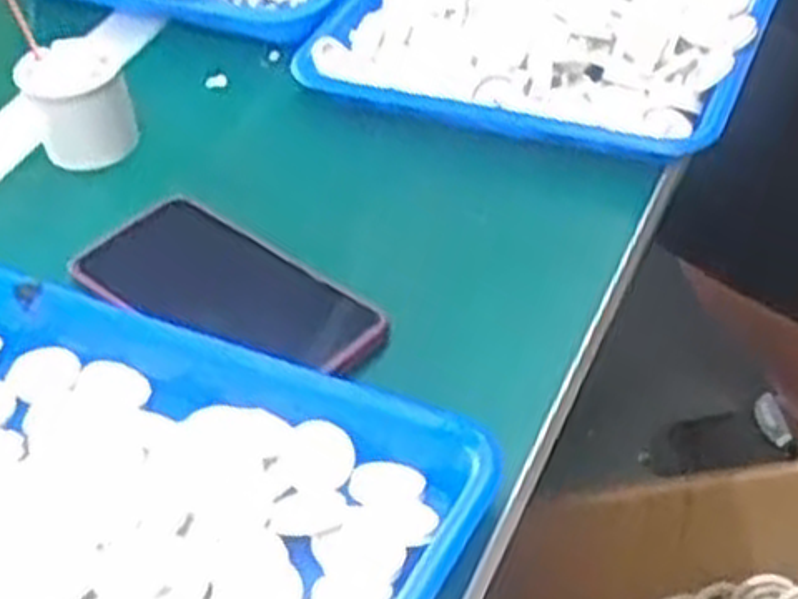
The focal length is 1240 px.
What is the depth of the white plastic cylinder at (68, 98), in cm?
69.6
